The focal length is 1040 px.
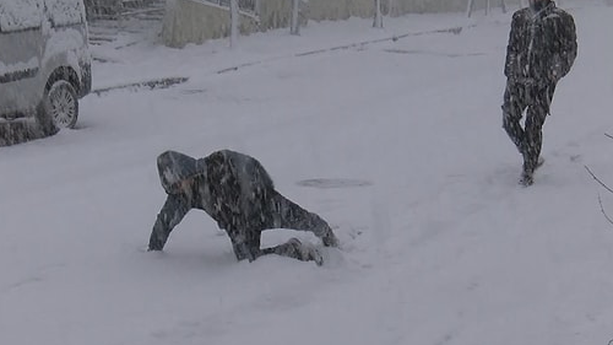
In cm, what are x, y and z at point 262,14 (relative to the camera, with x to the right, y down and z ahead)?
(-117, -424, 2766)

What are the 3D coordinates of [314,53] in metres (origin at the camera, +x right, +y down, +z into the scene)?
(0.18, -2.69, 23.36)

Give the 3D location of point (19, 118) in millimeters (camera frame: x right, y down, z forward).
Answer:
(-3740, -702, 13434)

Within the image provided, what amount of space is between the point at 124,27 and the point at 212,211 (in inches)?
763

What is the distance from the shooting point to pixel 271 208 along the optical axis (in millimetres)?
6516

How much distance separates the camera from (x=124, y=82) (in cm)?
1776

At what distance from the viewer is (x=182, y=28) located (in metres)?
23.9

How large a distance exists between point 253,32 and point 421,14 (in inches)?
624

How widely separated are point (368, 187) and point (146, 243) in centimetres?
257

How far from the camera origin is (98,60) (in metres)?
21.6

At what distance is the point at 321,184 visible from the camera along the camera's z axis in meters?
9.33

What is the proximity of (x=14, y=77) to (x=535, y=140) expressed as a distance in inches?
247

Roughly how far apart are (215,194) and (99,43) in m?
17.5

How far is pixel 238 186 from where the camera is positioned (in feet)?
20.9

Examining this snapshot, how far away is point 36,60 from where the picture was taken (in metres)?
12.6

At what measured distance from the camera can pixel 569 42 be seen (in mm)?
9115

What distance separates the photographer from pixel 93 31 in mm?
24240
